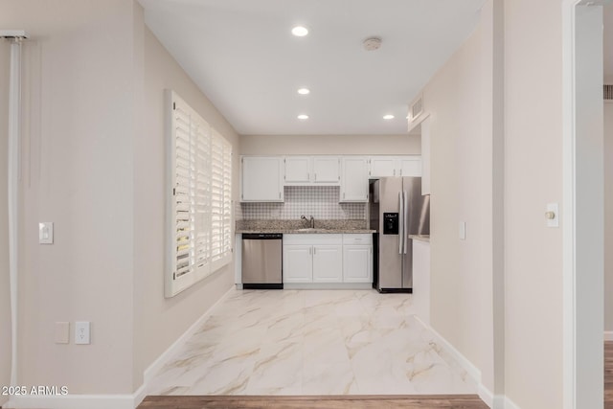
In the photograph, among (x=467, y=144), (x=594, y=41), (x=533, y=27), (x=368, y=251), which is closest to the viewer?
(x=594, y=41)

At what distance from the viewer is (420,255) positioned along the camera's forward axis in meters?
3.81

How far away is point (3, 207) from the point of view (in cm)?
209

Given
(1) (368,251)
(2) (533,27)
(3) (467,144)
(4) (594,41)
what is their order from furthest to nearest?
(1) (368,251) → (3) (467,144) → (2) (533,27) → (4) (594,41)

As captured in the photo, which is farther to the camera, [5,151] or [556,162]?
[5,151]

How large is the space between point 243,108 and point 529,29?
318 cm

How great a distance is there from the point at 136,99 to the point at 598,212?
94.1 inches

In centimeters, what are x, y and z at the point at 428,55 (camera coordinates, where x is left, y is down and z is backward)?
(-97, -119, -296)

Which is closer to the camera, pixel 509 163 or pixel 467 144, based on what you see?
pixel 509 163

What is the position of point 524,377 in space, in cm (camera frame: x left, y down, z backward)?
(-113, 90, -193)

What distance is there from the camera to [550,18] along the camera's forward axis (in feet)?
5.65

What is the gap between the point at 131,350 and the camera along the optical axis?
2.12 meters

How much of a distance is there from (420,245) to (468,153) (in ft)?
4.72

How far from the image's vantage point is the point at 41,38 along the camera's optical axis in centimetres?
215

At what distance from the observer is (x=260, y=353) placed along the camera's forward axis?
2961 mm

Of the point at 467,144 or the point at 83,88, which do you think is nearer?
the point at 83,88

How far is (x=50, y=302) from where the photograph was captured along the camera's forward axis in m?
2.13

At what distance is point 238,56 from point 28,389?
2.63m

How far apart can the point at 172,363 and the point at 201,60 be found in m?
2.40

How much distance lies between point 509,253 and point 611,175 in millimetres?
2100

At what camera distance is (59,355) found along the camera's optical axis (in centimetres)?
212

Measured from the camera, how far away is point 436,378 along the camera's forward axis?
8.27ft

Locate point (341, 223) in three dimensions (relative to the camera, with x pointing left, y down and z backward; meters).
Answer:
(-0.58, 0.32, -6.18)
